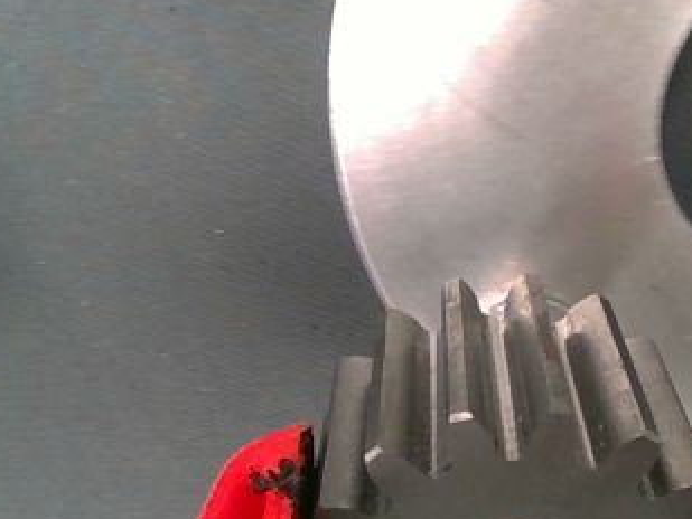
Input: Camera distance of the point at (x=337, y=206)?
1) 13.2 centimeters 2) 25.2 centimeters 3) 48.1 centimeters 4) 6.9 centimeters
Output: 1
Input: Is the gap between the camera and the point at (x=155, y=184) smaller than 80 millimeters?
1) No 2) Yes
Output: 1
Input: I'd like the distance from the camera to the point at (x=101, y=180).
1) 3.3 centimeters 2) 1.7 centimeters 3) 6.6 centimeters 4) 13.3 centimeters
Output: 4
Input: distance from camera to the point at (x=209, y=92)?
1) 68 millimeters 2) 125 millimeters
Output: 2
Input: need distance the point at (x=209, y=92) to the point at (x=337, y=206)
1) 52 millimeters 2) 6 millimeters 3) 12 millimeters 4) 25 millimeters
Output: 4
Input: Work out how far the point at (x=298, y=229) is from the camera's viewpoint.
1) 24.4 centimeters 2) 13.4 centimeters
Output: 2
